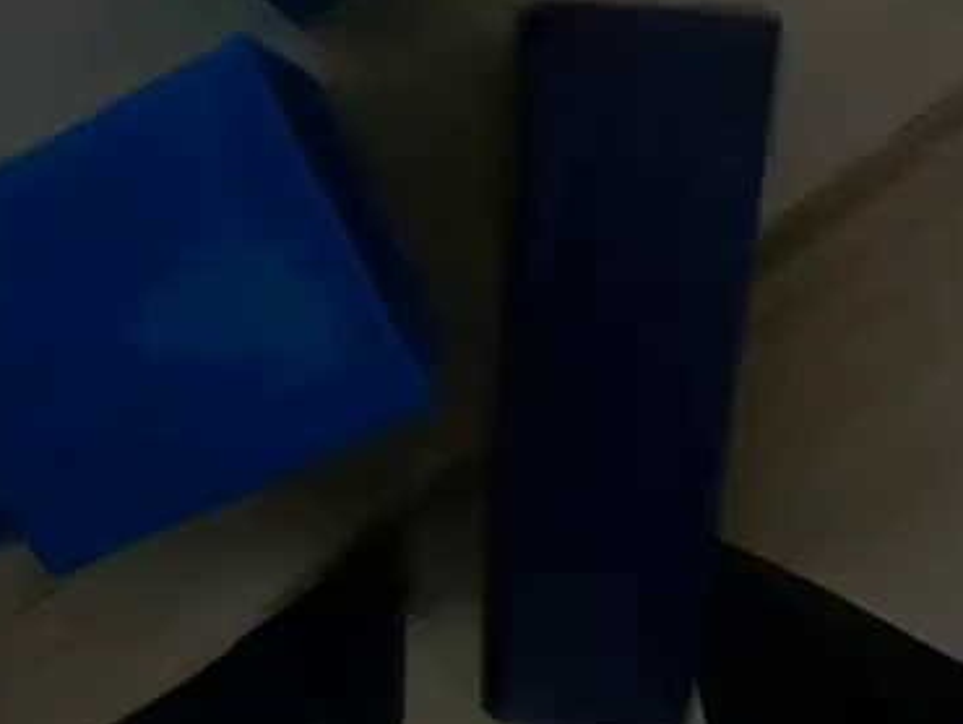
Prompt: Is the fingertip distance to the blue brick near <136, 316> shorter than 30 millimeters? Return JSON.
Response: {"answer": false}

